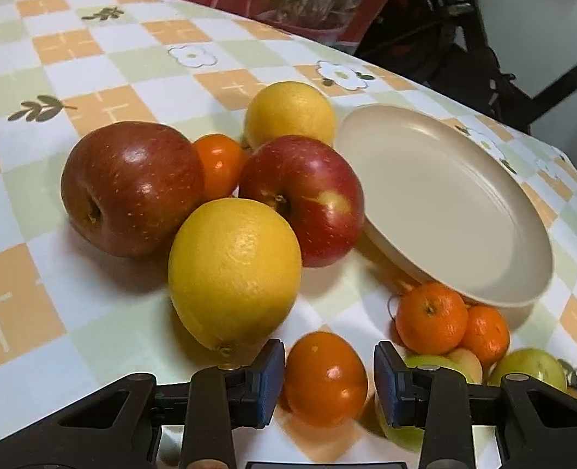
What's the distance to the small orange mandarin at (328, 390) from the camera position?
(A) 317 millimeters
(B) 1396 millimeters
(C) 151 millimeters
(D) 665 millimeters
C

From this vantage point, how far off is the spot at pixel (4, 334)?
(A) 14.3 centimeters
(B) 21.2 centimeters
A

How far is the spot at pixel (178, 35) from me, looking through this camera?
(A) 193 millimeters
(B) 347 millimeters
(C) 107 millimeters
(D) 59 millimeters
B

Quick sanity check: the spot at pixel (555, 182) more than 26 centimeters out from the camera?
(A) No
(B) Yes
B

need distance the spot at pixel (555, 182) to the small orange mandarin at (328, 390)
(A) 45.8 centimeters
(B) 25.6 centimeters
A

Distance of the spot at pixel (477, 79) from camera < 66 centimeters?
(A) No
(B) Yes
A

